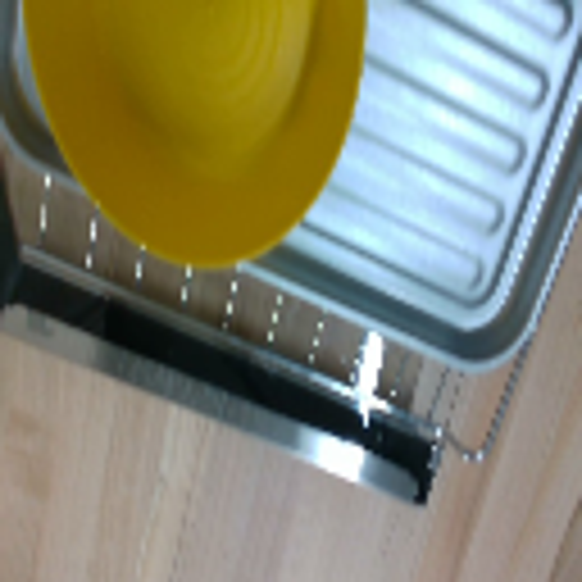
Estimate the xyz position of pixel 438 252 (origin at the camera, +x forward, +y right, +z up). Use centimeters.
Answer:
(25.9, 6.8, 1.3)

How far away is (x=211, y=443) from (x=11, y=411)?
0.386 ft

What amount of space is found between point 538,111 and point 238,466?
21.8 cm

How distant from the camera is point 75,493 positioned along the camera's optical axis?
34.8 centimetres

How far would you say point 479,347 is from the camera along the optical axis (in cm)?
26.5

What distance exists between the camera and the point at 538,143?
245 mm

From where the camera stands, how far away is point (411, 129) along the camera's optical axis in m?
0.243

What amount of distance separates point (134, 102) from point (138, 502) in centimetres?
19.4

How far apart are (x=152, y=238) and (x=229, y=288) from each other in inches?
3.03

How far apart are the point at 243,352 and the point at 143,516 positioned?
113 mm

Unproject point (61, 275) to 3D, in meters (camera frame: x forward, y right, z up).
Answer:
(0.296, -0.120, 0.006)

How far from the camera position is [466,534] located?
35.1cm

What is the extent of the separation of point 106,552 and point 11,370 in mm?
106

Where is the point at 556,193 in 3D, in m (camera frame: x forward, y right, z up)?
(0.251, 0.117, 0.032)

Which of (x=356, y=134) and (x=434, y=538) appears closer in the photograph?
(x=356, y=134)

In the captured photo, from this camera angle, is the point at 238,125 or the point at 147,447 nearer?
the point at 238,125

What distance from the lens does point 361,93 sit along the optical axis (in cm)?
23.9

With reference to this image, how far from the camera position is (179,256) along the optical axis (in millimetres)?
222

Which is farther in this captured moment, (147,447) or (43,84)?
(147,447)

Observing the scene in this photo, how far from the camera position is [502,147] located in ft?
0.805

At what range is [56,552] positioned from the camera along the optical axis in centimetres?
35.9
